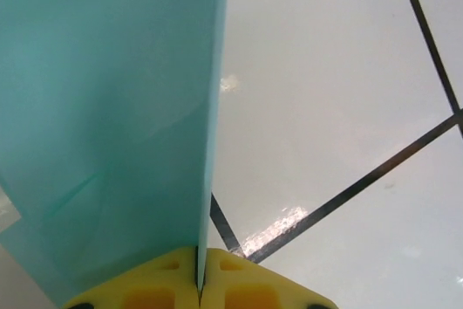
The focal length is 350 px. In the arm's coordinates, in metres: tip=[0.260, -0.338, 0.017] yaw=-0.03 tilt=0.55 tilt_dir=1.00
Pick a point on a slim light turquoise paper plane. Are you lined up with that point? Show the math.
Slim light turquoise paper plane: pixel (70, 42)
Where the gripper would land: (190, 254)
Gap right in the image ≈ -0.034 m
Gap up in the image ≈ 0.060 m
Image right, in the arm's axes = (cos(yaw), sin(yaw)) = (cos(-0.03), sin(-0.03)) = (1.000, -0.030)
Image up, in the arm's axes = (-sin(yaw), cos(yaw)) = (0.030, 1.000)
Move = gap right × image right + gap up × image up = -0.034 × (1.000, -0.030) + 0.060 × (0.030, 1.000) = (-0.032, 0.061) m
Target = tip + move = (0.260, -0.338) + (-0.032, 0.061) = (0.228, -0.277) m
Length of the move = √((-0.032)² + 0.061²) = 0.069 m
Lined up (within 0.02 m)? 0.069 ≥ 0.02, so no
